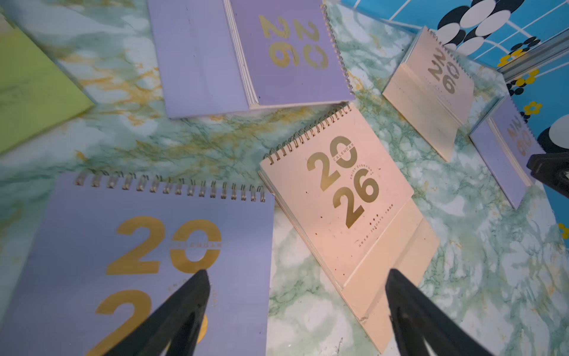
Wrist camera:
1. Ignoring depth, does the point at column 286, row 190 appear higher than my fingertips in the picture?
yes
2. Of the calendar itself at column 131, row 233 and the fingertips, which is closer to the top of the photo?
the calendar itself at column 131, row 233
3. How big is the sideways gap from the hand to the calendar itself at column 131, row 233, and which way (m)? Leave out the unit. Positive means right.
-0.121
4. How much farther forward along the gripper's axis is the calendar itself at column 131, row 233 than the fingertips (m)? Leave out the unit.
0.049
